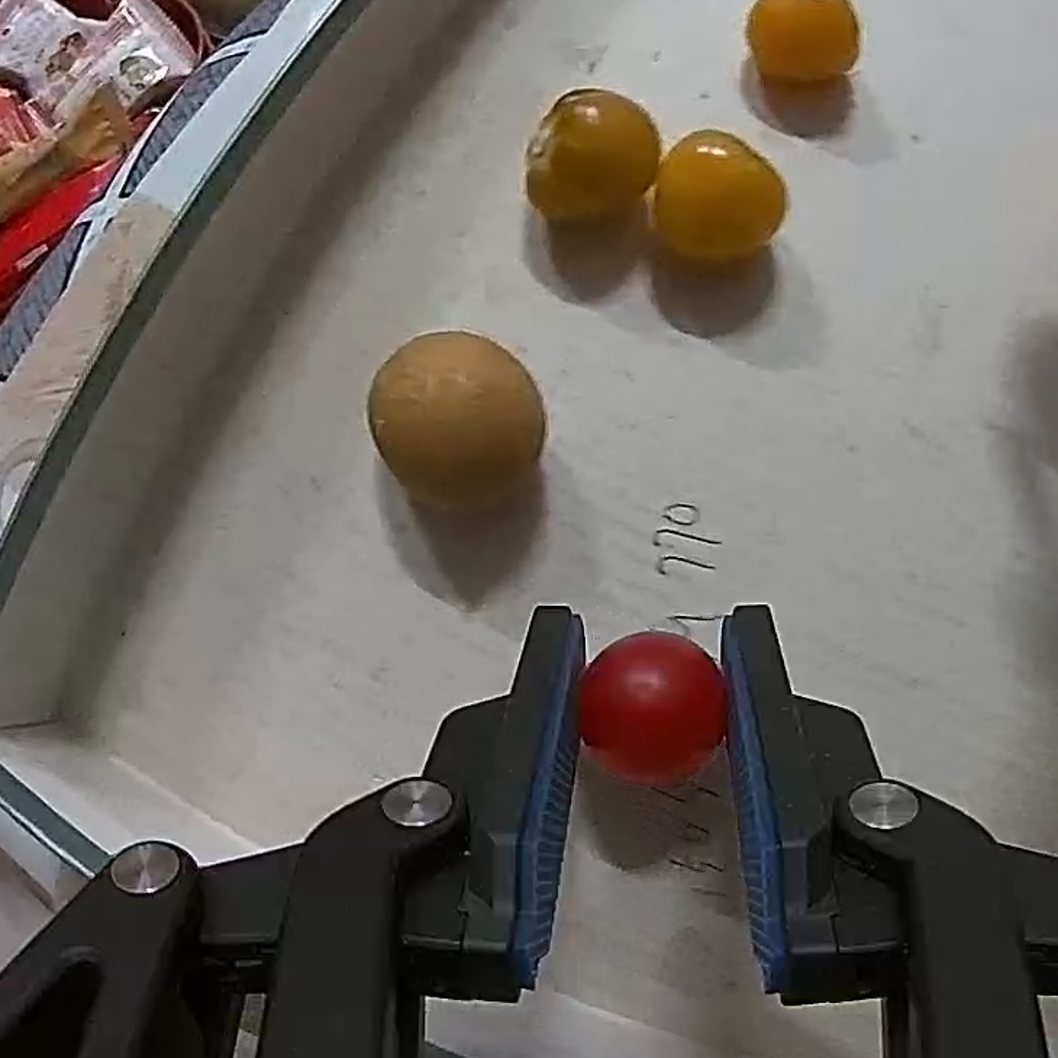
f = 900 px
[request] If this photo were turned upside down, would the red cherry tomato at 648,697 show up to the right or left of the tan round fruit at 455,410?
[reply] left
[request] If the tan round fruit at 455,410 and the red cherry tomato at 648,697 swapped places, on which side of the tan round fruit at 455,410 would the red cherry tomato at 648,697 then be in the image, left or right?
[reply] left
